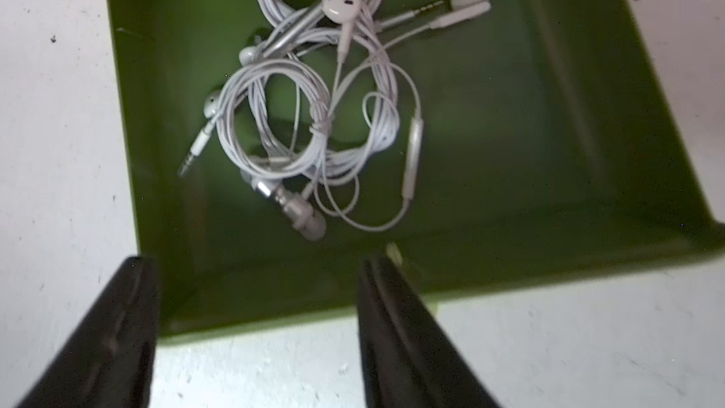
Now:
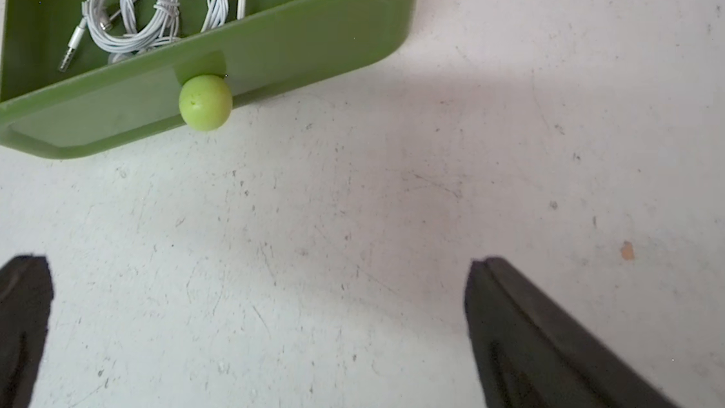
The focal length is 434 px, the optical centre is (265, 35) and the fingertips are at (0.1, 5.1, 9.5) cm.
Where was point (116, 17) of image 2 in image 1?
[245, 116]
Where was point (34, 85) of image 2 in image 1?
[165, 207]
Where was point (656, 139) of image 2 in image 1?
out of view
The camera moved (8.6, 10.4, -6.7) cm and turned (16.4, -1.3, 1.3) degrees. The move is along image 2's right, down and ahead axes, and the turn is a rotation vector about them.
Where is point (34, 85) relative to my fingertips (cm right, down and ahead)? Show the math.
In image 1: (165, 207)
Lens distortion: small
Corrected for the turn = (165, 207) rotated by (-16.4, 1.3, -1.3) degrees = (165, 375)
Parallax in y = 375 - 85 = 290 px
Pixels from centre = 375 - 35 = 340 px
Depth = (focal length * move down - pixels from centre * move ahead) / parallax = (434 * 10.4 - 340 * (-6.7)) / 290 = (4513.6 - (-2278)) / 290 = 6791.6 / 290 = 23.4 cm
Right of the camera ≈ -12.4 cm
Down from the camera ≈ 2.5 cm
Offset = (right, down, depth) - fingertips = (-12.4, 2.5, 23.4) - (0.1, 5.1, 9.5) = (-12.5, -2.6, 13.9) cm
Between the fingers? no
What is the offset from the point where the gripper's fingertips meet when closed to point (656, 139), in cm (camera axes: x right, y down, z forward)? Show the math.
In image 1: out of view, so can't triangulate
Depth ≈ 18.1 cm
Right of the camera ≈ 16.4 cm
Down from the camera ≈ 4.1 cm
Offset = (right, down, depth) - fingertips = (16.4, 4.1, 18.1) - (0.1, 5.1, 9.5) = (16.3, -1.0, 8.6) cm
Between the fingers? no
